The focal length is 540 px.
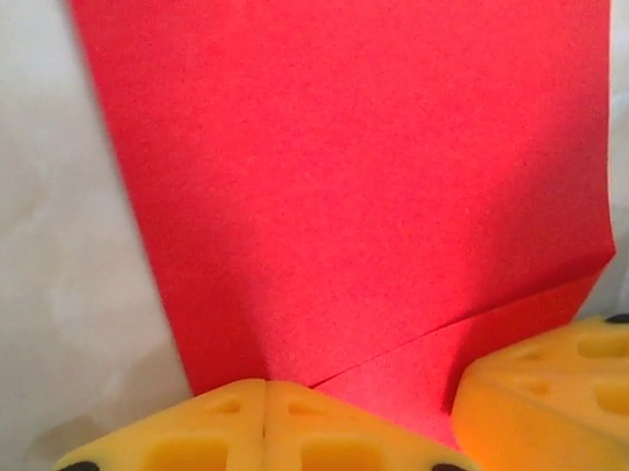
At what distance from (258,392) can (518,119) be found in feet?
0.225

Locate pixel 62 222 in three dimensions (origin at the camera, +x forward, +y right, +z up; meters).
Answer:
(0.071, -0.035, 0.002)

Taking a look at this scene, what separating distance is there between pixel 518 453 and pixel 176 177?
0.241ft

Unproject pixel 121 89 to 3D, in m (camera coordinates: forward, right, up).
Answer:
(0.069, -0.026, 0.019)

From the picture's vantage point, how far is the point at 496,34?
0.313ft

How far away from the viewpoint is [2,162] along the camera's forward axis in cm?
6.5

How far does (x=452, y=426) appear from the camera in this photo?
0.380 ft

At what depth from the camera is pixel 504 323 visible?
0.117m

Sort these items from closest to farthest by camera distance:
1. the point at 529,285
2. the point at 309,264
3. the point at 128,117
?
the point at 128,117
the point at 309,264
the point at 529,285

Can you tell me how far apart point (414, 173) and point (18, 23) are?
6.6cm

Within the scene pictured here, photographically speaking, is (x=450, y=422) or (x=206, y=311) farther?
(x=450, y=422)

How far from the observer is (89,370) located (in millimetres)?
80

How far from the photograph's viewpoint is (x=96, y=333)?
0.256ft

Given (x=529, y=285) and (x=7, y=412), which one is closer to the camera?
(x=7, y=412)

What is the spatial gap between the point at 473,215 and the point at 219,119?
54 mm

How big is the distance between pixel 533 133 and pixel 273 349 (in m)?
0.064

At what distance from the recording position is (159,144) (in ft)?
0.241

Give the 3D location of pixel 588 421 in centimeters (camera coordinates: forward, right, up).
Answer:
(8.5, 4.0, -2.7)

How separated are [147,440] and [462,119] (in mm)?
73

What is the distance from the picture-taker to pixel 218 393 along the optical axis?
84mm

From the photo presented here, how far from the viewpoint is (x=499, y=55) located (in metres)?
0.097

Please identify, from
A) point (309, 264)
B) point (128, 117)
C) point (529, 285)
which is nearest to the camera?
point (128, 117)

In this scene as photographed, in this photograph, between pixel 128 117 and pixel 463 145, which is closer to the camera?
pixel 128 117
